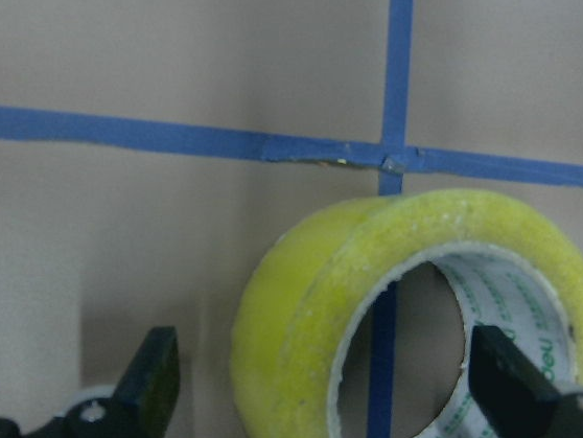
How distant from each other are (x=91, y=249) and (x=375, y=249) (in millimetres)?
88

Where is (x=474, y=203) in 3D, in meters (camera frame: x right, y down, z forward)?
(0.050, -0.004, 0.135)

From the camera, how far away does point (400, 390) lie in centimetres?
18.6

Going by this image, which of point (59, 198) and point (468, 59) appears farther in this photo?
point (468, 59)

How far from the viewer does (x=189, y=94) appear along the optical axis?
0.532 feet

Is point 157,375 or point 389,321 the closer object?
point 157,375

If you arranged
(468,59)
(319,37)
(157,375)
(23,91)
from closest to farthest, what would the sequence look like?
(157,375), (23,91), (319,37), (468,59)

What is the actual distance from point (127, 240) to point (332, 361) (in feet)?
0.252

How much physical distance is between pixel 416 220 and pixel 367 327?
0.065 meters

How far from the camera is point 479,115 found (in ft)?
0.650

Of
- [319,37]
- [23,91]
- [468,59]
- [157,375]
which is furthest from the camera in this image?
[468,59]

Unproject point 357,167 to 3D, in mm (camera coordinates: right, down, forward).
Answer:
(24, -19, 181)

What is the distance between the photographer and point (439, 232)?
132 millimetres

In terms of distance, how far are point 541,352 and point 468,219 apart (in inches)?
2.26

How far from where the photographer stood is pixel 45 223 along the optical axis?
148 mm

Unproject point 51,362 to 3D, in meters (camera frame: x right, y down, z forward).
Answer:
(-0.073, 0.044, 0.148)

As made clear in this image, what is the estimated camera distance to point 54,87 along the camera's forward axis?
0.149 meters

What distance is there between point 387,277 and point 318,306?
20 mm

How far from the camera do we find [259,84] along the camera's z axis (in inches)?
6.68

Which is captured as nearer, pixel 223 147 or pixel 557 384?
pixel 557 384

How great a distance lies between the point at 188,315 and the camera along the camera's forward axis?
16.1 centimetres

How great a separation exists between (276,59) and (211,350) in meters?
0.103

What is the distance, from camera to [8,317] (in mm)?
145
